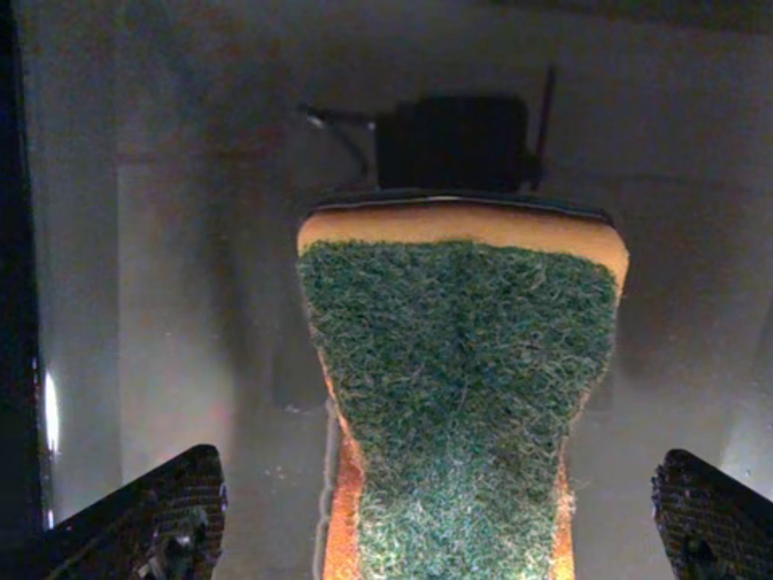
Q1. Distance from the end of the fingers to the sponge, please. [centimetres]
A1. 3.7 centimetres

